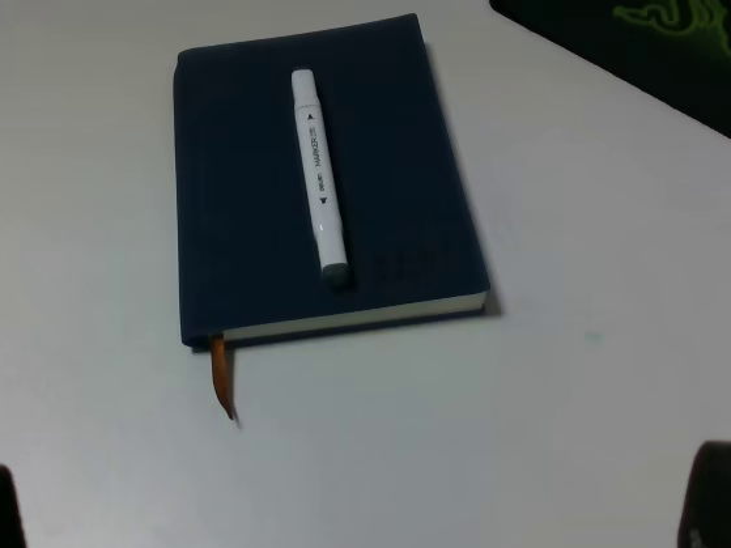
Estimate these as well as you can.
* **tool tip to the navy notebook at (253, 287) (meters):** 0.285
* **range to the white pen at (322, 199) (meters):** 0.411
